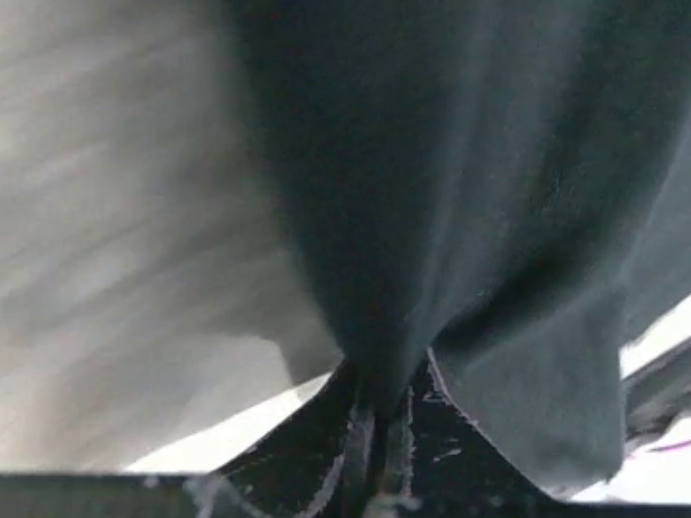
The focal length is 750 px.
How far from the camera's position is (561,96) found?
0.134 metres

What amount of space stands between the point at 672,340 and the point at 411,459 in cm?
26.7

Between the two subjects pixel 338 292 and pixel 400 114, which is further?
pixel 338 292

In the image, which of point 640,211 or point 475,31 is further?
point 640,211

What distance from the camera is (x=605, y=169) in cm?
15.6

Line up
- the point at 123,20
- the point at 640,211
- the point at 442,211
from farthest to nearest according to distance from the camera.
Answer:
the point at 640,211 > the point at 442,211 > the point at 123,20

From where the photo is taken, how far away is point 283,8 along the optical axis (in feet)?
0.279

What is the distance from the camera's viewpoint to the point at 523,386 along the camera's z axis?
199 mm

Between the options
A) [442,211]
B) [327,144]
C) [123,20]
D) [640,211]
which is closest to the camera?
[123,20]

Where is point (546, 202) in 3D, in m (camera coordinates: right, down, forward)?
(0.042, -0.012, 0.154)

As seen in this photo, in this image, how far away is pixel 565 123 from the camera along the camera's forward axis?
0.459 feet

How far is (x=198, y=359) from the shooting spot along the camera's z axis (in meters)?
0.122

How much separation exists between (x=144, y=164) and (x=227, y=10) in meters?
0.020

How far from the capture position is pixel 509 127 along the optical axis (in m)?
0.128

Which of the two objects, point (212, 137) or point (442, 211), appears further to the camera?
point (442, 211)

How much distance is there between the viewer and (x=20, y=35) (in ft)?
0.235

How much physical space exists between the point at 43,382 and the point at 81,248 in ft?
0.078

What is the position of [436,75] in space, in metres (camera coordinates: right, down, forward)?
(0.013, -0.026, 0.106)

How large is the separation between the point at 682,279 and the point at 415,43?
0.625 feet

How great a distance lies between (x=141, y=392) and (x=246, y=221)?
1.33 inches

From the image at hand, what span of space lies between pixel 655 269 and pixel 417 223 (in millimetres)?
134

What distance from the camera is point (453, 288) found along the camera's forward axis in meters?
0.150

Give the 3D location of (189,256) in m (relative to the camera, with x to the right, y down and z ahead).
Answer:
(-0.021, 0.000, 0.104)
